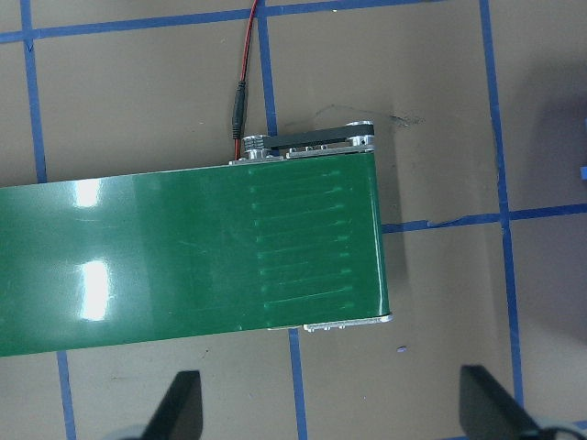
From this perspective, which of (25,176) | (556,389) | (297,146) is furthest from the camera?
(556,389)

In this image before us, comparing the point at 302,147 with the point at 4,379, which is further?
the point at 4,379

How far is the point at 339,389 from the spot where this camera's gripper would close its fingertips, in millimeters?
323

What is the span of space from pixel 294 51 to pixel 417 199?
203mm

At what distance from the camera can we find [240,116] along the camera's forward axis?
436 mm

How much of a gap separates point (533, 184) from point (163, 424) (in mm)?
461

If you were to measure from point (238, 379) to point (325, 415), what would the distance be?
0.102 meters

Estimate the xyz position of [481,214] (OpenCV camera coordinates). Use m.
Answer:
(0.197, -0.002, 0.457)

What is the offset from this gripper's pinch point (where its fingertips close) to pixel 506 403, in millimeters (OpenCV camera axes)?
(47, -8, -42)

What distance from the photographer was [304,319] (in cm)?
38.1

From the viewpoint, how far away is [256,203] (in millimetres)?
378

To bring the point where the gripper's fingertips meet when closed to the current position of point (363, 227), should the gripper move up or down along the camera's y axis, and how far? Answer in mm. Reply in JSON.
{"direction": "up", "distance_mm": 50}

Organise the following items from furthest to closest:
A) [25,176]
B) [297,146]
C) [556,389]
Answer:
[556,389]
[25,176]
[297,146]

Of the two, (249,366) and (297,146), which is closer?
(297,146)

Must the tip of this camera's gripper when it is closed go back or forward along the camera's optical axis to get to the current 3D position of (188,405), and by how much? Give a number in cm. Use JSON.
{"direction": "back", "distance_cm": 3.3}

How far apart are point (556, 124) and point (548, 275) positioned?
0.165 metres

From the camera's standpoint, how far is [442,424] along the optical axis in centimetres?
46.1

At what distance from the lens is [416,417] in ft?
1.509

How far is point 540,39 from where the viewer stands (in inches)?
17.85

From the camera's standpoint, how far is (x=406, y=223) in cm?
45.4

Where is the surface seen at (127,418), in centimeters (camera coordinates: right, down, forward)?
(-18.1, 21.3, 44.8)

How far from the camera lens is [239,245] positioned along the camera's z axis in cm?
37.9

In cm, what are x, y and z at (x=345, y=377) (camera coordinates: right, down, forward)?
(5.0, 17.2, 45.5)

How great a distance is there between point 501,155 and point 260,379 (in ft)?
1.160

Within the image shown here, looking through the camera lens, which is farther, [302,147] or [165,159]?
[165,159]

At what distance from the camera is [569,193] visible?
1.508ft

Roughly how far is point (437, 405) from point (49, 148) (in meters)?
0.492
